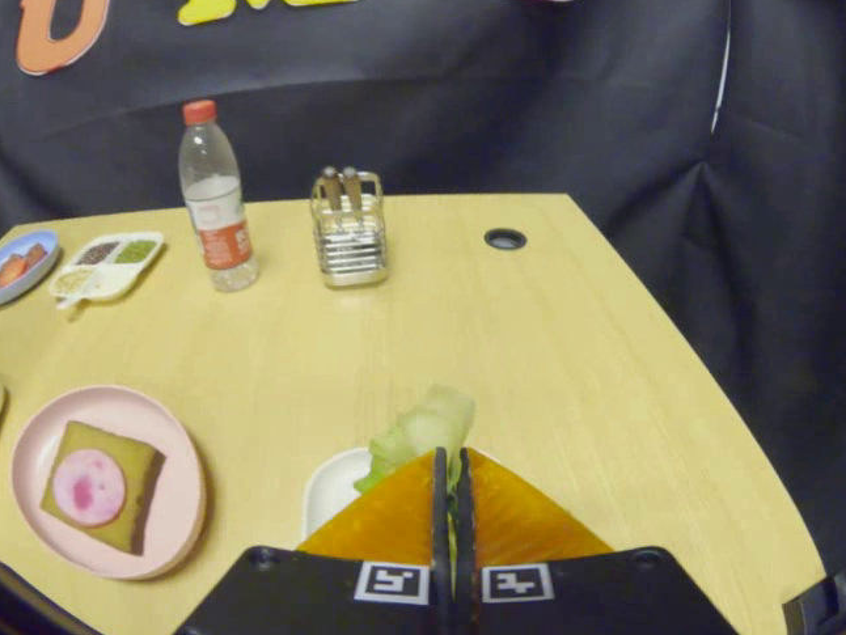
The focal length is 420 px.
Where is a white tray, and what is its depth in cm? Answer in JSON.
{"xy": [334, 487], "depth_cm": 23.6}
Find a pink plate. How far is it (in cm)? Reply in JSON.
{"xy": [170, 520], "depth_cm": 17.9}
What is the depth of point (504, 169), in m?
0.813
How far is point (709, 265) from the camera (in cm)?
76.2
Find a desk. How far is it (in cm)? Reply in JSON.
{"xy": [537, 363], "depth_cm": 36.0}
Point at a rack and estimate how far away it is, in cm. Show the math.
Position in the image: (350, 232)
Endpoints: (313, 229), (384, 223)
Span in the image = √((384 − 313)² + (229 − 223)²) = 71 px
True span ≈ 7.5 cm
Depth = focal length × true span ÷ span in the image = 420 × 7.5 ÷ 71 = 44.4 cm
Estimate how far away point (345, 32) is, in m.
0.597
